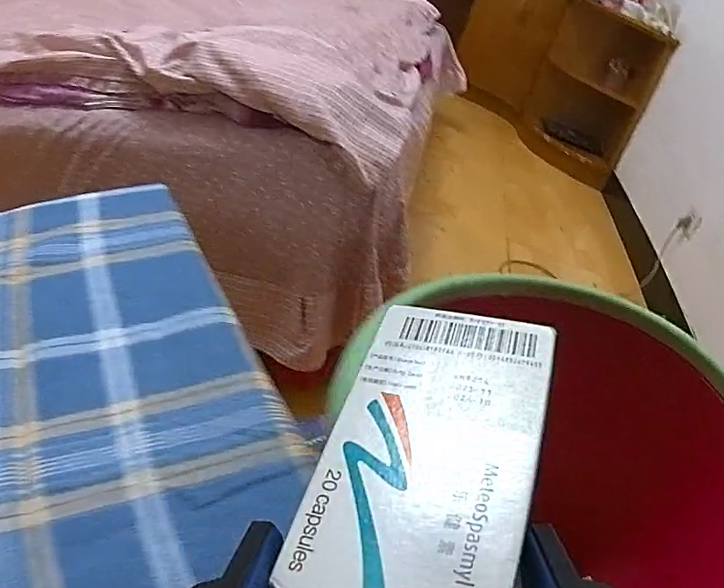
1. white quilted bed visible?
No.
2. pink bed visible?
Yes.
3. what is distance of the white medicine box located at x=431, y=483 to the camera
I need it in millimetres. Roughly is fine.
110
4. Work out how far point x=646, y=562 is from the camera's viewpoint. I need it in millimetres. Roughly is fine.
286
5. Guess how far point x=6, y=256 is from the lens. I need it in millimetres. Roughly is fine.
275
